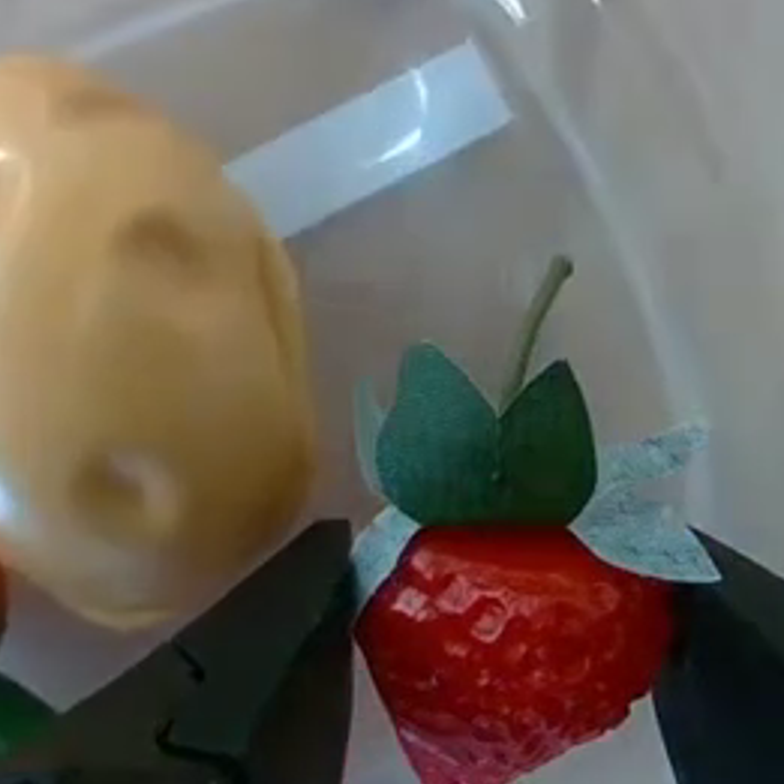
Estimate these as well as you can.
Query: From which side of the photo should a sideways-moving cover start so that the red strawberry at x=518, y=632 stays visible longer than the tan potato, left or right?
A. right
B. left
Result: B
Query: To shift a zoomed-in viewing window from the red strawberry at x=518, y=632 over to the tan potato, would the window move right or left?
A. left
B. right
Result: A
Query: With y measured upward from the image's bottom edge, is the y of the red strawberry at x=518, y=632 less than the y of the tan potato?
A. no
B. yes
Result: B
